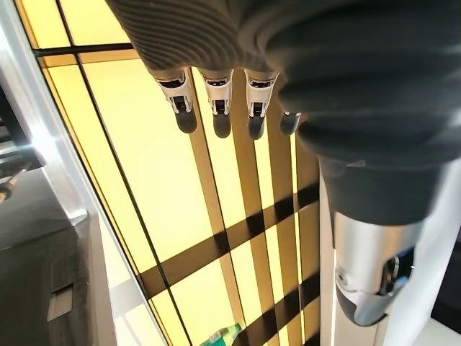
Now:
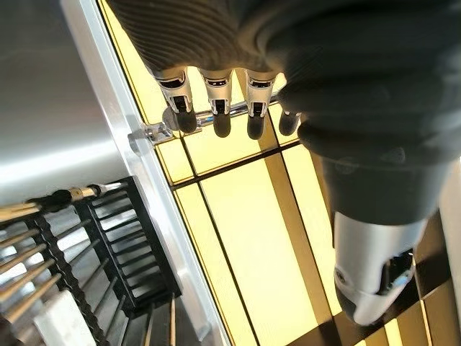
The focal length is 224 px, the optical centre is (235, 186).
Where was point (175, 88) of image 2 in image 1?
on the gripper
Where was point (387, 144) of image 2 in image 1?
on the gripper
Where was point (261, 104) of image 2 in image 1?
on the gripper
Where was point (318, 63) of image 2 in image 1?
on the gripper
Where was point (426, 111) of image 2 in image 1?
on the gripper
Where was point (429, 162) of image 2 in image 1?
on the gripper
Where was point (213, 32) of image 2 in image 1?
on the gripper
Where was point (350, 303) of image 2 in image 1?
on the gripper
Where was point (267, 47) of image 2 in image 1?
on the gripper
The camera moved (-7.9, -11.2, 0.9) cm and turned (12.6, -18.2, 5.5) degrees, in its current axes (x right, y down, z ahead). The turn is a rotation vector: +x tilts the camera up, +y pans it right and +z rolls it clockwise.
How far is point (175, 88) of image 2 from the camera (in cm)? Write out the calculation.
Match in image 1: it moves with the camera, so can't triangulate
Estimated depth ≈ 11.3 cm
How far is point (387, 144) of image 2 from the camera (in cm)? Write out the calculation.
Match in image 1: it moves with the camera, so can't triangulate
Estimated depth ≈ 4.7 cm
